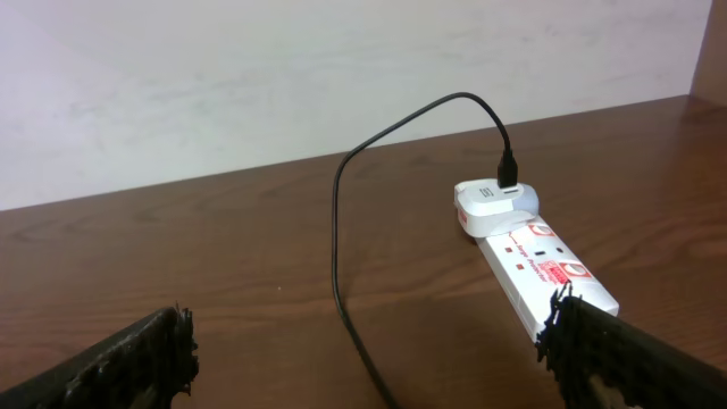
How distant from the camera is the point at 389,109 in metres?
0.594

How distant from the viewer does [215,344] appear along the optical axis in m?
0.317

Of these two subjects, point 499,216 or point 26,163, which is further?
point 26,163

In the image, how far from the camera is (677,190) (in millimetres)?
396

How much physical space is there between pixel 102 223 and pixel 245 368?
1.337ft

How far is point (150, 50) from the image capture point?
52.7 centimetres

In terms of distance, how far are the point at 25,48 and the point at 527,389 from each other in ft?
2.396

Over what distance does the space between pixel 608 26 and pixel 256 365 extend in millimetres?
657

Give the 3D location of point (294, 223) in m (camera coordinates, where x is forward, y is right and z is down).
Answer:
(0.461, -0.082, 0.026)

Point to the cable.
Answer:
(335, 245)

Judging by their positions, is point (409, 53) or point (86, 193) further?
point (86, 193)

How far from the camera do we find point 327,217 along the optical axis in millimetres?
459

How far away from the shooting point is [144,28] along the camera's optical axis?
1.681 feet

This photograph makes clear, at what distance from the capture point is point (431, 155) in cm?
56.2

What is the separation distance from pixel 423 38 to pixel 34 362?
59.0 centimetres

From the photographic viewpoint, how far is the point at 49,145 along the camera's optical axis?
23.14 inches

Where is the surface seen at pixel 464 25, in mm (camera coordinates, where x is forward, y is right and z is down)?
(537, 152, -259)

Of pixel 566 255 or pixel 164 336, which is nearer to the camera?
pixel 164 336
